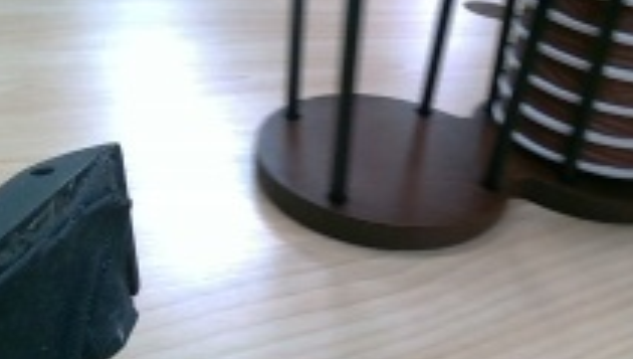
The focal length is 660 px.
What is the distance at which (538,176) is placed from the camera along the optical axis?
0.877 feet

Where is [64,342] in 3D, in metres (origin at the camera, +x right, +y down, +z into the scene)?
(-0.028, 0.018, 0.077)

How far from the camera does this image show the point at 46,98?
1.018 ft

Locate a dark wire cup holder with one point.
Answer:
(384, 173)

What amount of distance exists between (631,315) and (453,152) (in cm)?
9.9

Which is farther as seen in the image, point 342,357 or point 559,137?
point 559,137

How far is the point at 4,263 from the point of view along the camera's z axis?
6.7cm

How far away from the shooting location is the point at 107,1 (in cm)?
43.3

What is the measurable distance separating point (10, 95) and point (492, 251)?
223 mm

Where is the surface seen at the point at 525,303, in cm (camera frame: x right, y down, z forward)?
(7.1, 4.2, 21.7)

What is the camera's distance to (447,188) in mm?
253

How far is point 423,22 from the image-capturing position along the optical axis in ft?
1.551

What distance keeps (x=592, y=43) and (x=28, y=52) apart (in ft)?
0.902

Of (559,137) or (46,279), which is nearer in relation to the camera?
(46,279)

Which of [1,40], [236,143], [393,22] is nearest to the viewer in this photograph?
[236,143]

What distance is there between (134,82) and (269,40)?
0.101 metres

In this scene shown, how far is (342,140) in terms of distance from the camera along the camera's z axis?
0.740 ft

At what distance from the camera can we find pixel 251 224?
0.241 meters
